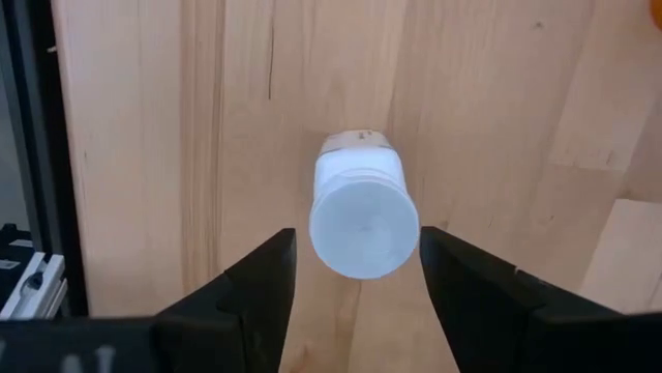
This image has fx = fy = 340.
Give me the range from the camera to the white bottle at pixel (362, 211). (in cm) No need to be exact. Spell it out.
twelve centimetres
